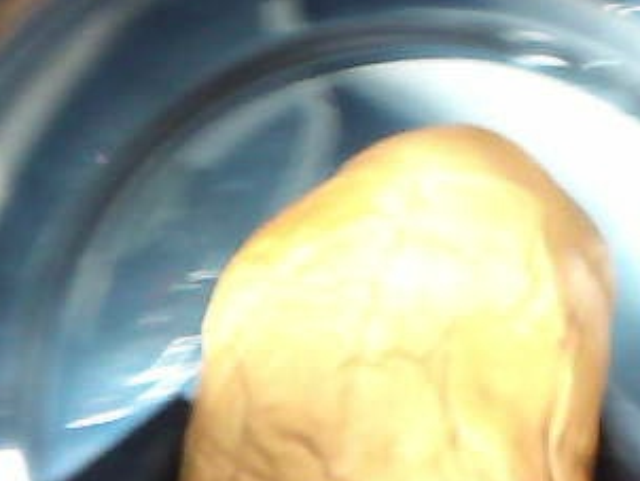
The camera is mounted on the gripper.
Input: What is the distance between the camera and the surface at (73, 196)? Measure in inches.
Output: 6.5 in
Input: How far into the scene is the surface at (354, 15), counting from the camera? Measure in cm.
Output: 15.8 cm
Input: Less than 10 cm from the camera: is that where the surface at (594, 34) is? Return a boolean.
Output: false
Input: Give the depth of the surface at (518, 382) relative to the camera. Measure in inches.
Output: 3.8 in
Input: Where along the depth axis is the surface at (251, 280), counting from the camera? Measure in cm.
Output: 10.2 cm
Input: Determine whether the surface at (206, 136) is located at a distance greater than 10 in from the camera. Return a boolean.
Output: false
